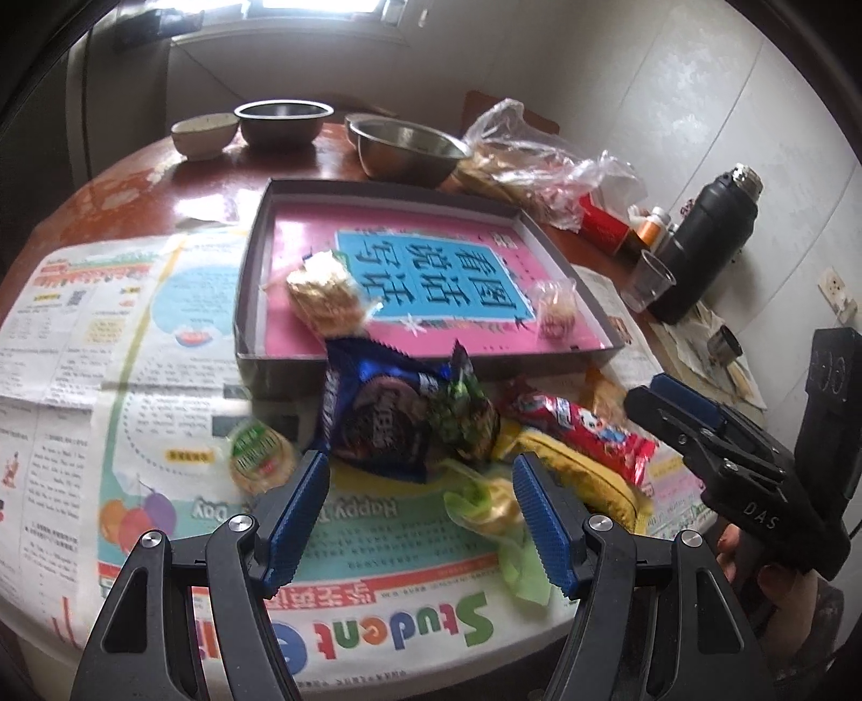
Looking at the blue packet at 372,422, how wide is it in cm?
5.2 cm, roughly.
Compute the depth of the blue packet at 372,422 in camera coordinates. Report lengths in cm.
Approximately 15.6 cm.
